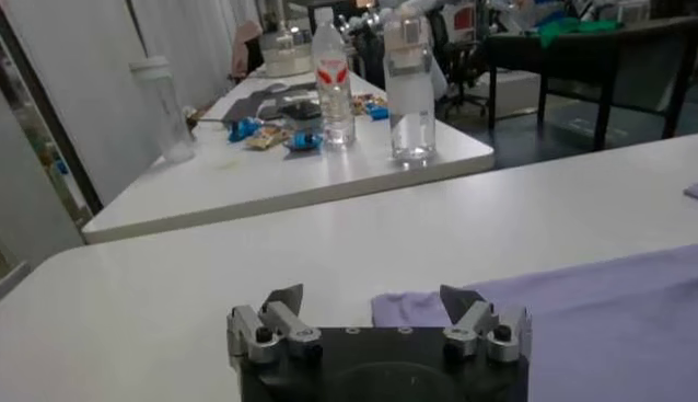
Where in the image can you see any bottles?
(408,81)
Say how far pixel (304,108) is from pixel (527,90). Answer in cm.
389.1 cm
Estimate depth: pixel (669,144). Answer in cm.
46.3 cm
